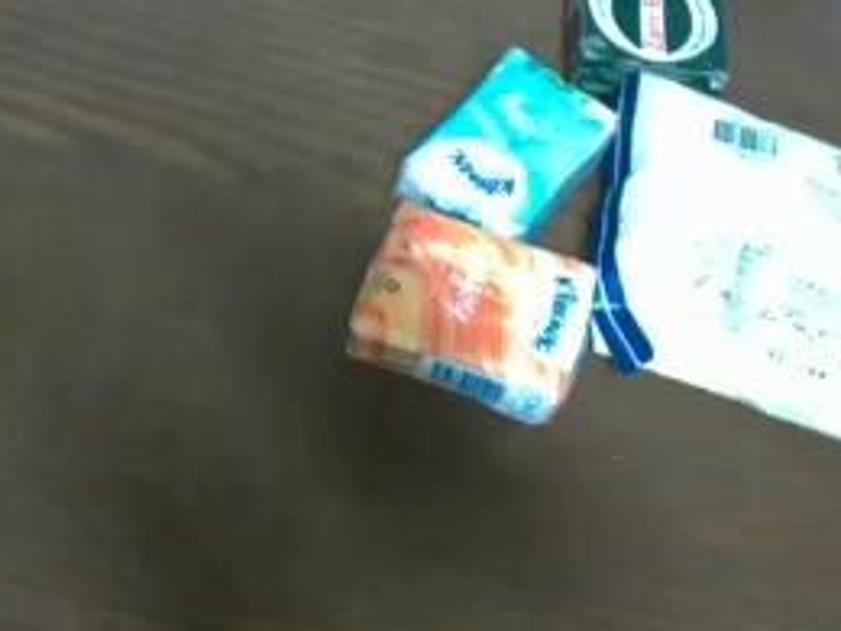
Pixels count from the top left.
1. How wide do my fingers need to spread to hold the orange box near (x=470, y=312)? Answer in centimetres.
Close to 7 centimetres.
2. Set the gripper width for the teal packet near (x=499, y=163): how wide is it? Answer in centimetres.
Approximately 5 centimetres.
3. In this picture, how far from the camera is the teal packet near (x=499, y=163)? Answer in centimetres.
37 centimetres, roughly.
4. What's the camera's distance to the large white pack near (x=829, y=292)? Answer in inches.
Looks like 14 inches.
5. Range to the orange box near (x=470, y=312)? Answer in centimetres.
About 34 centimetres.
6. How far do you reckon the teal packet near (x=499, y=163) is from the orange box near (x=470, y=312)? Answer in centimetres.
Roughly 6 centimetres in a straight line.
